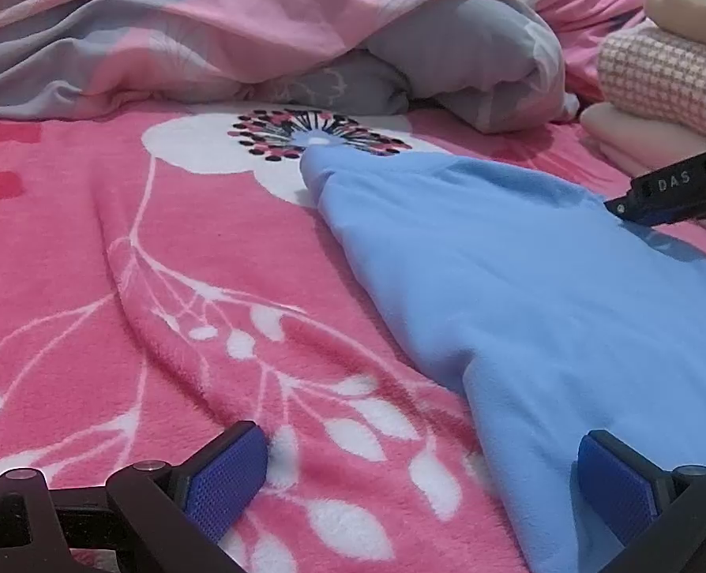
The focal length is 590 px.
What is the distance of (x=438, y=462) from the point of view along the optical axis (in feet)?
0.512

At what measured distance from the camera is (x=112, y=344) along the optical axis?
181 mm

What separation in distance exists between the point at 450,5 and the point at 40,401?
411mm

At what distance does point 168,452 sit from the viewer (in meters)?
0.144

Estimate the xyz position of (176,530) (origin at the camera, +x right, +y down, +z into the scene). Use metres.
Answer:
(-0.027, 0.036, 0.080)

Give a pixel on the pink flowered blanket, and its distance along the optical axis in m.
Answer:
(27, 296), 0.196 m

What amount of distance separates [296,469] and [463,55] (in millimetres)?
404

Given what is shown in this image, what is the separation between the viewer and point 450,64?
468mm

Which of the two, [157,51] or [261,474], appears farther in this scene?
[157,51]

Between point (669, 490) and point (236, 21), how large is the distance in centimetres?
41.3

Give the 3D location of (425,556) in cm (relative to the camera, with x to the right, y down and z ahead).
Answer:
(1.6, 6.3, 12.7)

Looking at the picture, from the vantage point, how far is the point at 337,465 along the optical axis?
0.490 feet

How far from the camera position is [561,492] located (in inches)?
5.28

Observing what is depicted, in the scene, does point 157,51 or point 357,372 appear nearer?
point 357,372

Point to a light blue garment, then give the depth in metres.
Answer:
(548, 304), 0.198 metres

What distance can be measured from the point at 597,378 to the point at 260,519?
106 mm

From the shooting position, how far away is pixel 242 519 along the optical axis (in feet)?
0.423

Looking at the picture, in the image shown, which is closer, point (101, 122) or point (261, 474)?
point (261, 474)

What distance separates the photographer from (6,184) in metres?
0.282
